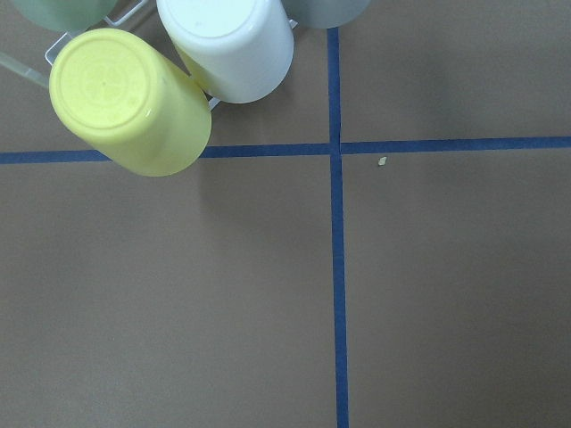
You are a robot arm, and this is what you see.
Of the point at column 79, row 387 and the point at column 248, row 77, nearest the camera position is the point at column 248, row 77.
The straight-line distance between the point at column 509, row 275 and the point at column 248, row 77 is two hundred sixty-eight millimetres.
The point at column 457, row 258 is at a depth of three hundred forty-eight millimetres.
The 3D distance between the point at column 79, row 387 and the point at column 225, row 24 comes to three hundred twenty-three millimetres.
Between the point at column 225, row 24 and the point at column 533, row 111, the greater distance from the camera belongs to the point at column 533, row 111.
